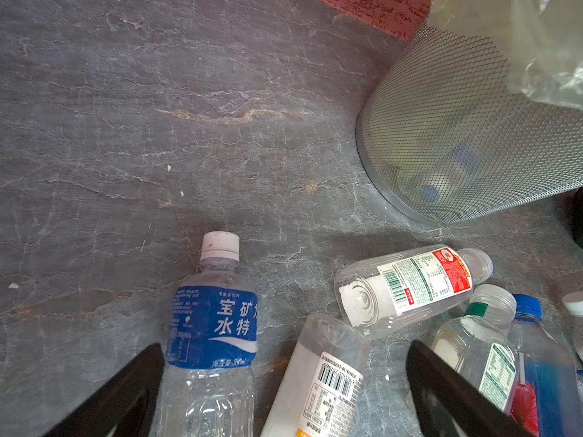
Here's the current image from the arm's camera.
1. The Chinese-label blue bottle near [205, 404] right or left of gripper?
left
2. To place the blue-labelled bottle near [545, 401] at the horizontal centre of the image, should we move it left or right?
left
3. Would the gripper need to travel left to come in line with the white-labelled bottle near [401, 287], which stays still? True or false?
false
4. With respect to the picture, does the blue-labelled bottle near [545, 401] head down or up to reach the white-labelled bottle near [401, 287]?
up
